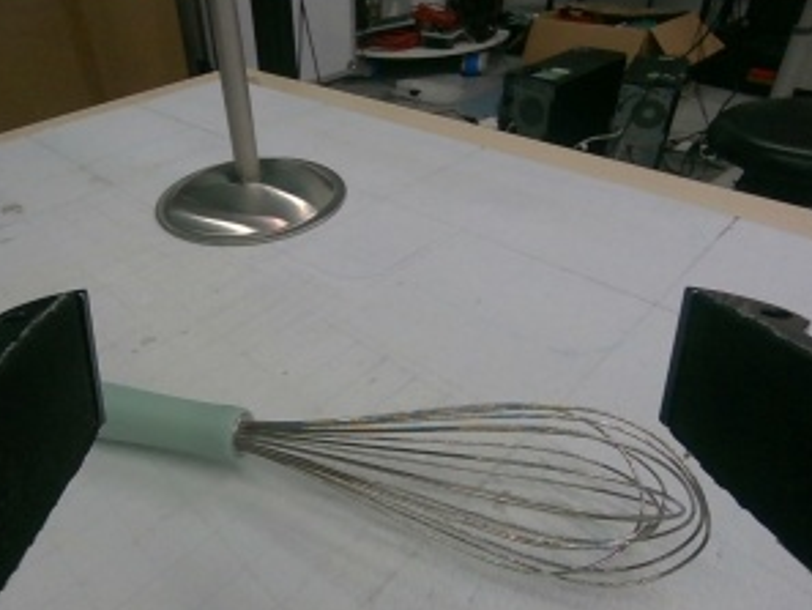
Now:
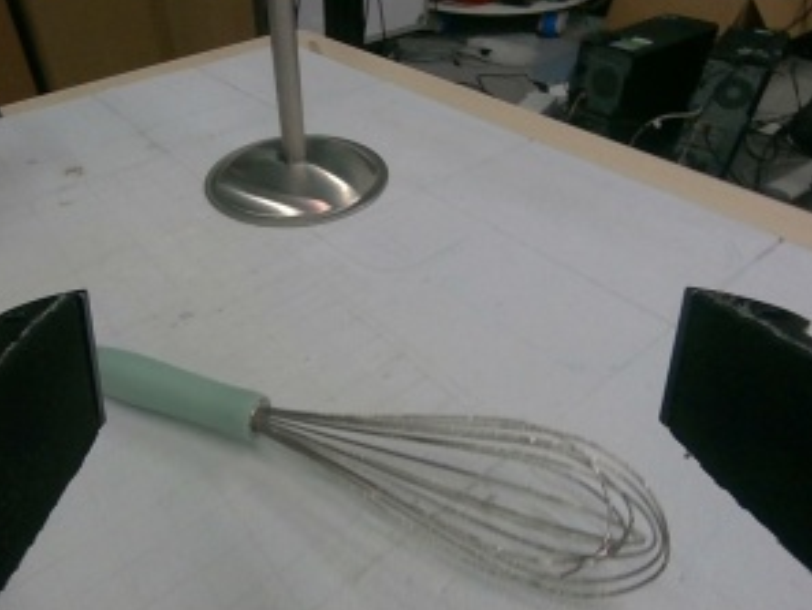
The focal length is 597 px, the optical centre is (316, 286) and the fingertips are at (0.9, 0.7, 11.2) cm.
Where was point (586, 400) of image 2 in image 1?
[584, 383]
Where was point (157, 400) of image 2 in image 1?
[126, 429]
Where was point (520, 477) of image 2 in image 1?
[535, 465]
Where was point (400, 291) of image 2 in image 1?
[374, 296]
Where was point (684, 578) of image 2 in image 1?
[723, 553]
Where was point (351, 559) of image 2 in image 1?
[362, 579]
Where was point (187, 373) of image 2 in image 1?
[156, 395]
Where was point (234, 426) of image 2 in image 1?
[215, 446]
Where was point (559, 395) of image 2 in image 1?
[558, 377]
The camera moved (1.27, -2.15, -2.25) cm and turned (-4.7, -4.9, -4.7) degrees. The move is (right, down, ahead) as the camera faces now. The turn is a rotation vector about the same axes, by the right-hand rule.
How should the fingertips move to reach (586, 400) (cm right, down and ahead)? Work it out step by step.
In image 1: (584, 383)
Lens distortion: small
Corrected for the turn = (584, 383) rotated by (4.7, 4.9, 4.7) degrees = (637, 361)
Parallax in x = 637 − 586 = 51 px
Pixels from centre = 637 − 316 = 321 px
Depth = (focal length × move right − pixels from centre × move ahead) / parallax = (597 × 1.27 − 321 × (-2.25)) / 51 = (758.19 − (-722.25)) / 51 = 1480.44 / 51 = 29.0 cm
Right of the camera = (x − centre x) × depth / focal length = (586 − 316) × 29.0 / 597 = 13.1 cm
Down from the camera = (y − centre y) × depth / focal length = (400 − 286) × 29.0 / 597 = 5.5 cm
Offset = (right, down, depth) − fingertips = (13.1, 5.5, 29.0) − (0.9, 0.7, 11.2) = (12.2, 4.8, 17.8) cm
Between the fingers? no
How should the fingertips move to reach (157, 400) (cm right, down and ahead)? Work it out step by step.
In image 1: (126, 429)
Lens distortion: small
Corrected for the turn = (126, 429) rotated by (4.7, 4.9, 4.7) degrees = (175, 362)
Parallax in y = 362 − 400 = -38 px
Pixels from centre = 362 − 286 = 76 px
Depth = (focal length × move down − pixels from centre × move ahead) / parallax = (597 × (-2.15) − 76 × (-2.25)) / (-38) = (-1283.55 − (-171)) / (-38) = -1112.55 / (-38) = 29.3 cm
Right of the camera = (x − centre x) × depth / focal length = (157 − 316) × 29.3 / 597 = -7.8 cm
Down from the camera = (y − centre y) × depth / focal length = (400 − 286) × 29.3 / 597 = 5.6 cm
Offset = (right, down, depth) − fingertips = (-7.8, 5.6, 29.3) − (0.9, 0.7, 11.2) = (-8.7, 4.9, 18.1) cm
Between the fingers? no
